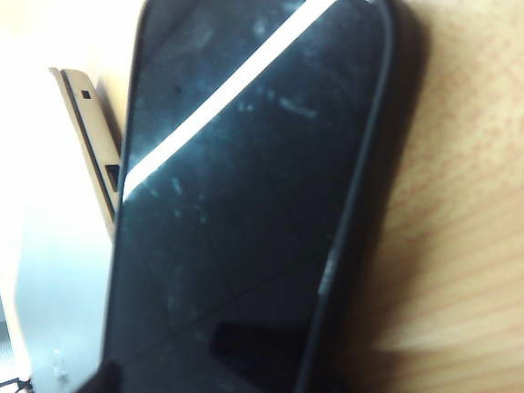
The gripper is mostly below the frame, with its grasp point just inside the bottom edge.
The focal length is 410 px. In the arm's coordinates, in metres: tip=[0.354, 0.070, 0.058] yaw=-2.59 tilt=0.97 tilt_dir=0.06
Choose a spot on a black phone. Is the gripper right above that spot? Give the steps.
Black phone: at (270, 108)
Going straight down, the gripper lands at: (225, 375)
Gap right in the image ≈ 0.012 m
Gap up in the image ≈ 0.060 m
Image right, in the arm's axes = (cos(yaw), sin(yaw)) = (cos(-2.59), sin(-2.59)) = (-0.852, -0.524)
Image up, in the arm's axes = (-sin(yaw), cos(yaw)) = (0.524, -0.852)
Move = gap right · image right + gap up · image up = 0.012 · (-0.852, -0.524) + 0.060 · (0.524, -0.852) = (0.021, -0.057) m
Target = tip + move = (0.354, 0.070) + (0.021, -0.057) = (0.375, 0.013) m
Distance to move = √(0.021² + (-0.057)²) = 0.061 m
Lined up (within 0.02 m)? 0.061 ≥ 0.02, so no
